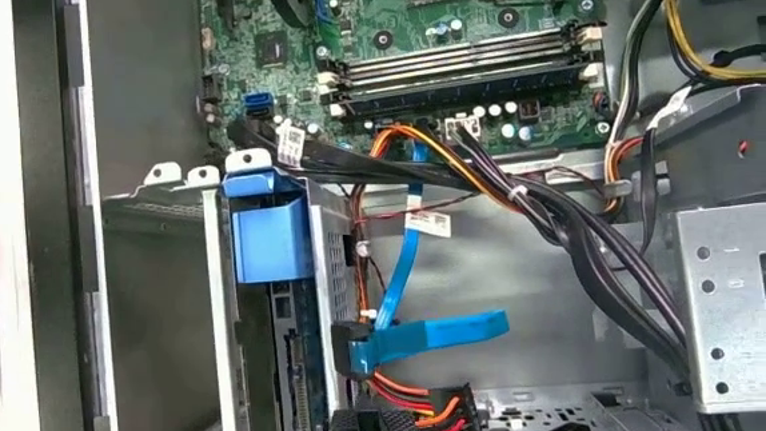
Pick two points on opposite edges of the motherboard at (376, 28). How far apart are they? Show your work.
Physical size ≈ 24.2 cm
Opposite edges: (202, 29), (600, 27)
Size in the image = √((600 − 202)² + (29 − 27)²) = 398 px
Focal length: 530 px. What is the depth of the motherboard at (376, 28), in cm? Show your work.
Distance from the camera = focal length × physical size ÷ size in the image = 530 × 24.2 ÷ 398 = 32.2 cm
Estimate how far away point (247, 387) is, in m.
0.195
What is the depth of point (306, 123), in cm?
33.4
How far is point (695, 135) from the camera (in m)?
0.210
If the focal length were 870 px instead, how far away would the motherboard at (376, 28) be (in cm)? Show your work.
Distance from the camera = focal length × physical size ÷ size in the image = 870 × 24.2 ÷ 398 = 52.9 cm
